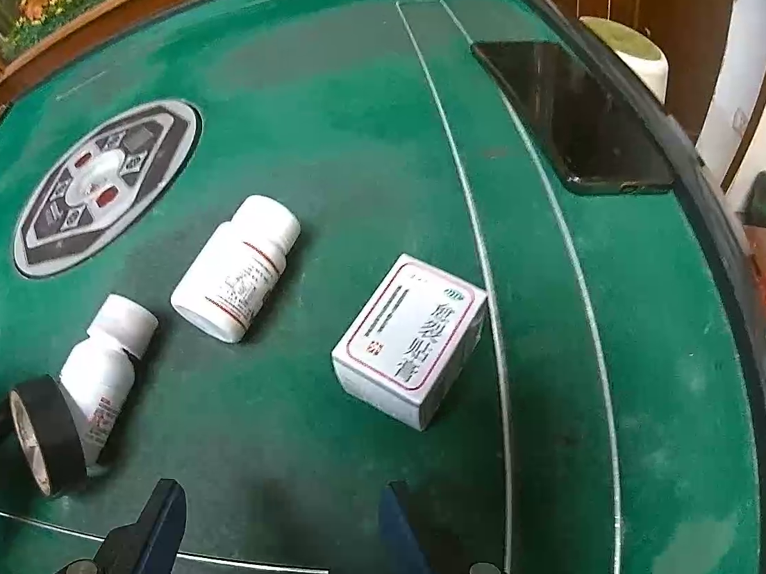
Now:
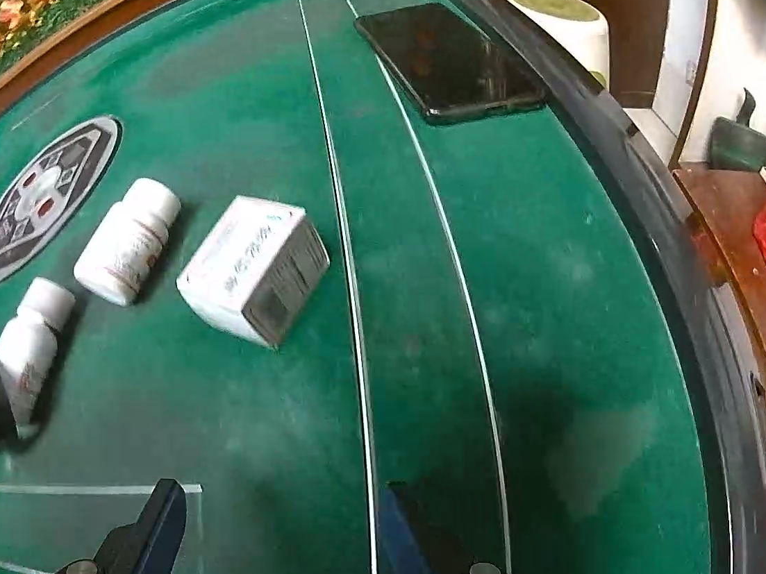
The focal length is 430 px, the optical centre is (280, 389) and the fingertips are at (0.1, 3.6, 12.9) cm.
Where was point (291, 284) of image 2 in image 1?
[455, 366]
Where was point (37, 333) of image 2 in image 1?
[114, 361]
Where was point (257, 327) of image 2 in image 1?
[423, 415]
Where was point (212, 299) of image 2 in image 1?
[378, 379]
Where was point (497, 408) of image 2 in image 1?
[622, 514]
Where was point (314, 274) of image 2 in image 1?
[469, 352]
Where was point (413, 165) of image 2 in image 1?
[556, 235]
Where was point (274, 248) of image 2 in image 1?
[457, 333]
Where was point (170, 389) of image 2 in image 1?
[289, 456]
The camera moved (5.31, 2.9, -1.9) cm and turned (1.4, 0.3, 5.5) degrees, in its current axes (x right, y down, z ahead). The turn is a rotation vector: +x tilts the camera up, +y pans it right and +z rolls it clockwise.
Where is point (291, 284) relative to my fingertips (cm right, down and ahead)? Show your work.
In image 1: (455, 366)
Lens distortion: small
With the camera's turn undone = (455, 366) rotated by (-1.4, -0.3, -5.5) degrees = (450, 360)
Disparity in x = 450 - 291 = 159 px
Pixels from centre = 450 - 280 = 170 px
Depth = (focal length * move right - pixels from centre * move ahead) / disparity = (430 * 5.31 - 170 * (-1.9)) / 159 = (2283.3 - (-323)) / 159 = 2606.3 / 159 = 16.4 cm
Right of the camera = (x - centre x) * depth / focal length = (291 - 280) * 16.4 / 430 = 0.4 cm
Down from the camera = (y - centre y) * depth / focal length = (284 - 389) * 16.4 / 430 = -4.0 cm
Offset = (right, down, depth) - fingertips = (0.4, -4.0, 16.4) - (0.1, 3.6, 12.9) = (0.3, -7.6, 3.5) cm
Between the fingers? no
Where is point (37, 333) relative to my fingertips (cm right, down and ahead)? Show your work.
In image 1: (114, 361)
Lens distortion: too large to triangulate
Estimated depth ~ 20.0 cm
Right of the camera ~ -12.8 cm
Down from the camera ~ -3.0 cm
Offset = (right, down, depth) - fingertips = (-12.8, -3.0, 20.0) - (0.1, 3.6, 12.9) = (-12.9, -6.6, 7.1) cm
Between the fingers? no
